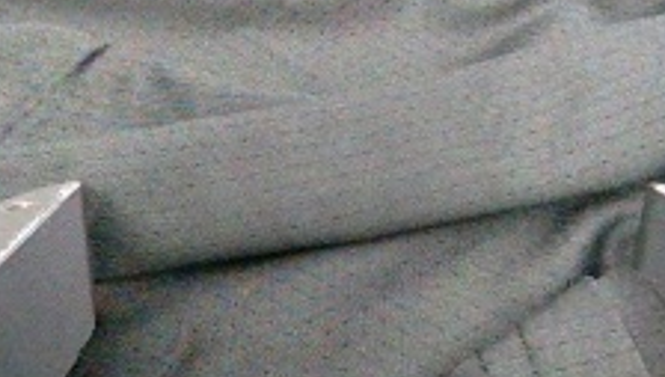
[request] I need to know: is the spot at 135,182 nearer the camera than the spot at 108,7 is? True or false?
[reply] True.
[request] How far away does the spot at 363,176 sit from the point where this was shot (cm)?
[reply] 9.5 cm.
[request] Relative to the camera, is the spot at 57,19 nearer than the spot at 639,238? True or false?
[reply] False.
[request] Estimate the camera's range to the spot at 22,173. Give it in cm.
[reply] 9.2 cm.
